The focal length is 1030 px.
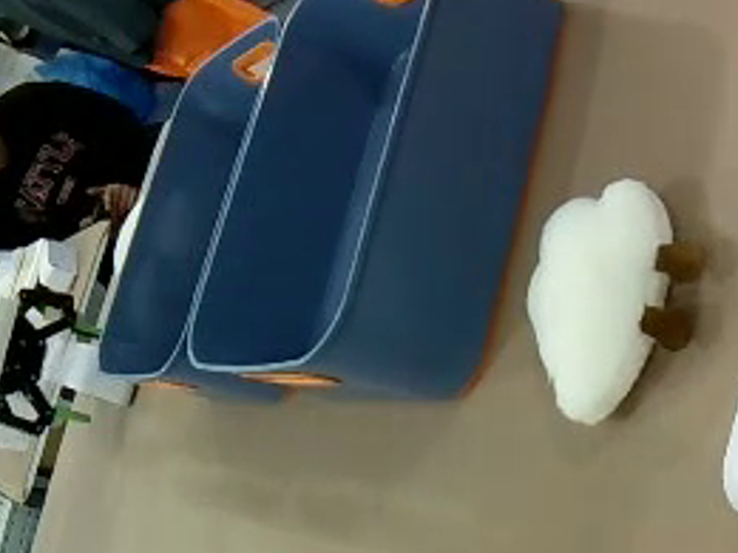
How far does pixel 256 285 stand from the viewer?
26.79 inches

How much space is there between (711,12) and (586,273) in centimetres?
16.0

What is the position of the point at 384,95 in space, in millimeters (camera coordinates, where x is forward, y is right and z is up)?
(744, 12, 133)

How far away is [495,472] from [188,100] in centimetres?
50.2

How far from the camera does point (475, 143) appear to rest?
0.54 metres

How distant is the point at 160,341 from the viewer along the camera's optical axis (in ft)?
2.78

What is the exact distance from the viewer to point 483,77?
0.55 metres

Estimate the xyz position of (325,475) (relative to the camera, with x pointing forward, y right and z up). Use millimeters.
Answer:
(645, -28, -126)

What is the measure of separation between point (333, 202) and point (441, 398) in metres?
0.21

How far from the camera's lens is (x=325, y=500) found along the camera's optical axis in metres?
0.63

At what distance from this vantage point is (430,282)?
1.709ft

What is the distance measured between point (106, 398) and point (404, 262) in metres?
0.65

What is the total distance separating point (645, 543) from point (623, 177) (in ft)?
0.62

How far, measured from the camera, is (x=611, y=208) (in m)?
0.45

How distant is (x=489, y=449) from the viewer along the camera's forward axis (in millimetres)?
517

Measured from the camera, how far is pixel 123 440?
3.276ft

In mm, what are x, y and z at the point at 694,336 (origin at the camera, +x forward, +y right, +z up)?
(428, 140, -23)
